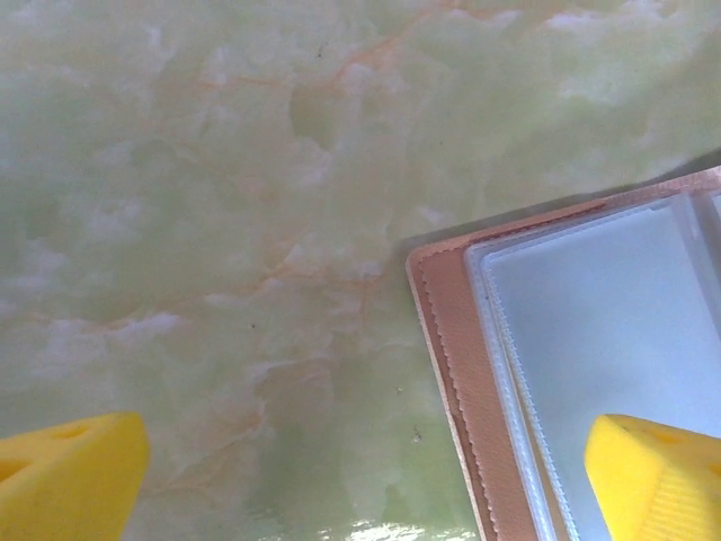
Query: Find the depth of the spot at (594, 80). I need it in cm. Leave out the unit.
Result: 13.2
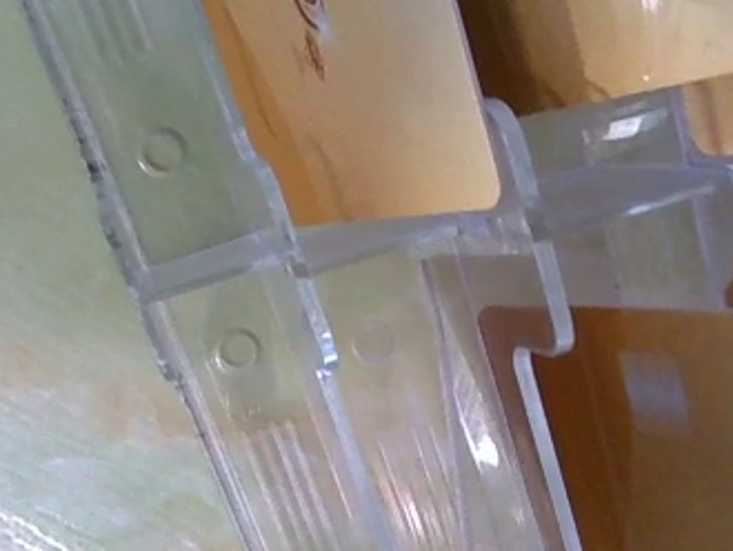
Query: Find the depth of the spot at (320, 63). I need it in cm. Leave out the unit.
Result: 10.6
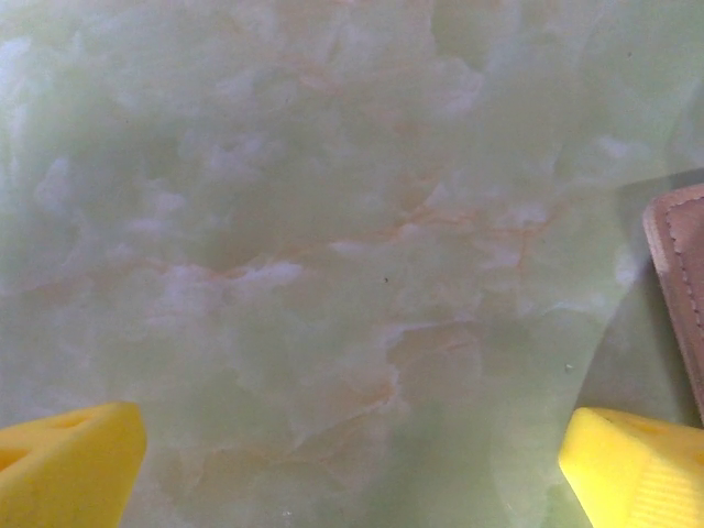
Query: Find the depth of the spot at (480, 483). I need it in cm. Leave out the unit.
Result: 9.4
